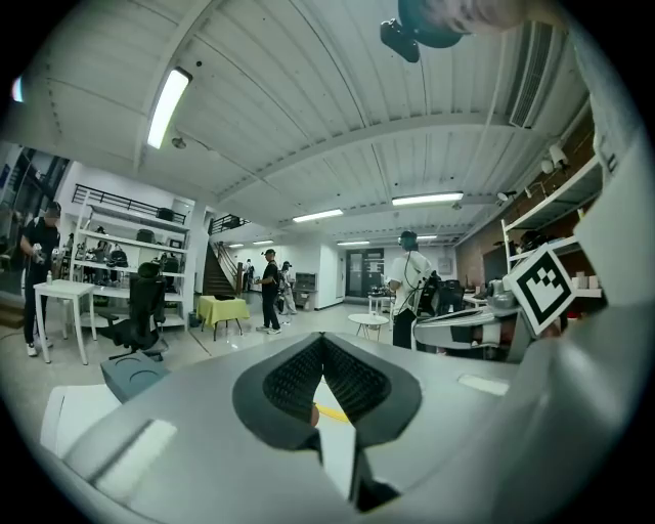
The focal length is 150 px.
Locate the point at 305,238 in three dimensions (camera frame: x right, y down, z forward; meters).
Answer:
(-0.652, -0.764, 5.576)

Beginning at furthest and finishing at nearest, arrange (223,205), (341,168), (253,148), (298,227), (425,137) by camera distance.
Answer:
(298,227) > (223,205) > (341,168) > (253,148) > (425,137)

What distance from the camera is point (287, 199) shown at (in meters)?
3.31

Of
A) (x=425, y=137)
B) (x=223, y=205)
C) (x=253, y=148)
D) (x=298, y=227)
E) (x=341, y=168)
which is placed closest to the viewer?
(x=425, y=137)

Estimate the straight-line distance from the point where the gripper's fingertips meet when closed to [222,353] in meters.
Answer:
2.42

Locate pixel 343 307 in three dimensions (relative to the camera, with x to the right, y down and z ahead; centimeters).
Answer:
(77.5, 185.3, 578.5)

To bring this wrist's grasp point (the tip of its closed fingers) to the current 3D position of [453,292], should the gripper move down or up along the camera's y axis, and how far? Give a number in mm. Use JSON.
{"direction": "down", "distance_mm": 619}

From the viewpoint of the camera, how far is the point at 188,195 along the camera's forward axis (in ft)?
8.17

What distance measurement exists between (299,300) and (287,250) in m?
1.95

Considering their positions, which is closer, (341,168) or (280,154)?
(280,154)

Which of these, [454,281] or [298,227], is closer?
[454,281]

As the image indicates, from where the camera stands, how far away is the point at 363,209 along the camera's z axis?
3516 mm

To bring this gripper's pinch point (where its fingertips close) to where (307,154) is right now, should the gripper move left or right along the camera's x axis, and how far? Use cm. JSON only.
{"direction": "left", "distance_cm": 22.1}

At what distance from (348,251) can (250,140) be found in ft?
16.41

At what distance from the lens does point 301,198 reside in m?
3.27

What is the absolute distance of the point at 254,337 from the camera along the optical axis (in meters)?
2.44

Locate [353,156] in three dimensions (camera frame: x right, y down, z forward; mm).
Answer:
(442, -1515, 1979)

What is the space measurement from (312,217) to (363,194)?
117.7cm

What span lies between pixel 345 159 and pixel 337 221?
2.53m

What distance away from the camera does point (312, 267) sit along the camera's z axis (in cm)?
532.5

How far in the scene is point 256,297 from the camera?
5.59 m

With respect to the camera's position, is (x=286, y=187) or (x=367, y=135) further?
(x=286, y=187)

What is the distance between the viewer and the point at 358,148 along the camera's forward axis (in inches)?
72.08

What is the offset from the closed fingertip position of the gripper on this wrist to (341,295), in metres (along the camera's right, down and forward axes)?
(0.737, 1.420, 6.150)

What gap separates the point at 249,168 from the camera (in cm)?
224.4

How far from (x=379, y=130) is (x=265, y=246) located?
201.00 inches

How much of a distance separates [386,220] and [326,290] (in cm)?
310.5
